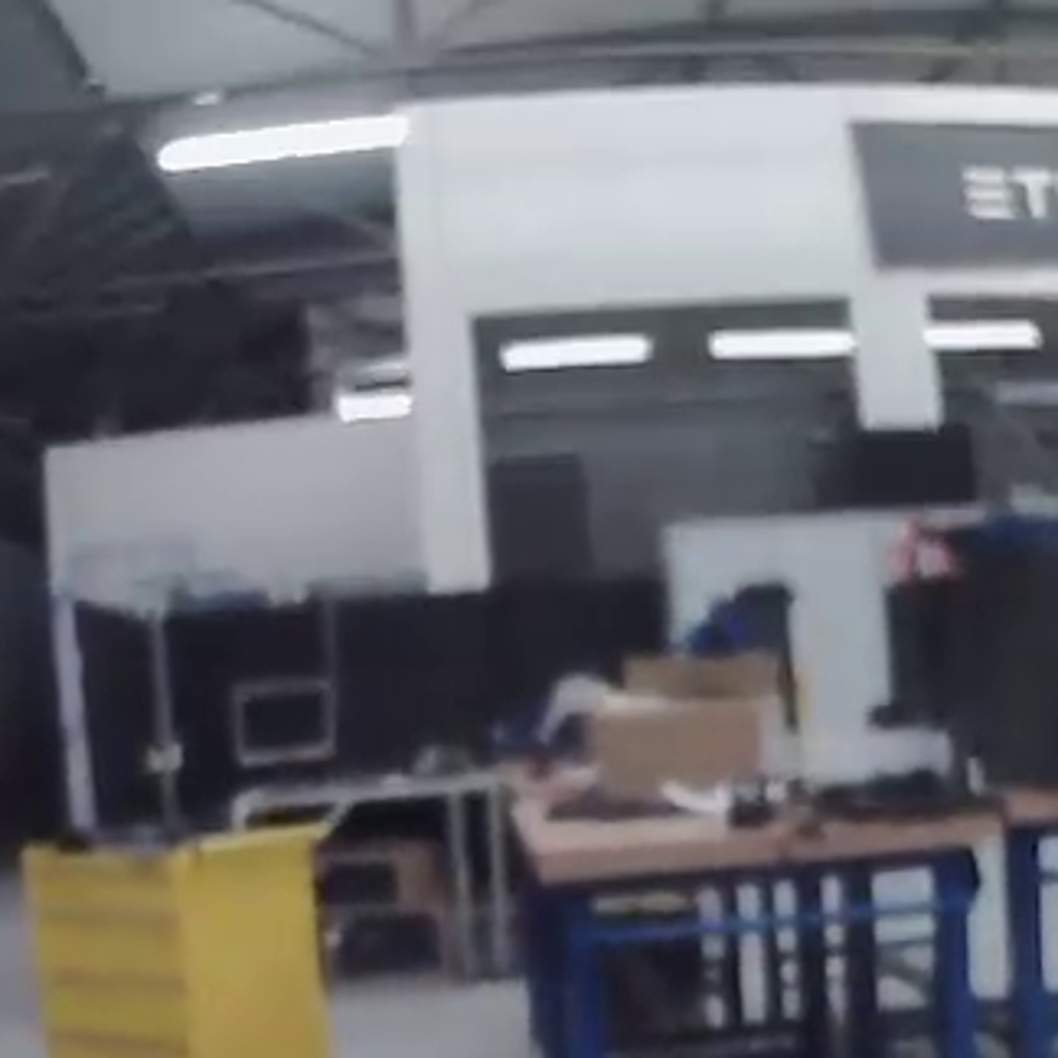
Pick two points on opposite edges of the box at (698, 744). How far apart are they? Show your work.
Real size ~ 38.0 cm
Edge pixels: (591, 756), (760, 738)
Apparent size = sqrt((760 - 591)**2 + (756 - 738)**2) = 170 px
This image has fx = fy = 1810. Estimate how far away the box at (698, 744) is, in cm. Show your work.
Distance from the camera = focal length * real size / apparent size = 1810 * 38.0 / 170 = 404.6 cm
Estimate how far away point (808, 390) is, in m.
6.407
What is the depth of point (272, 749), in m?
7.448
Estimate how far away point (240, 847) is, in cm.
448.3
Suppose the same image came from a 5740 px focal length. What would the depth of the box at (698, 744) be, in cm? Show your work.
Distance from the camera = focal length * real size / apparent size = 5740 * 38.0 / 170 = 1283.1 cm
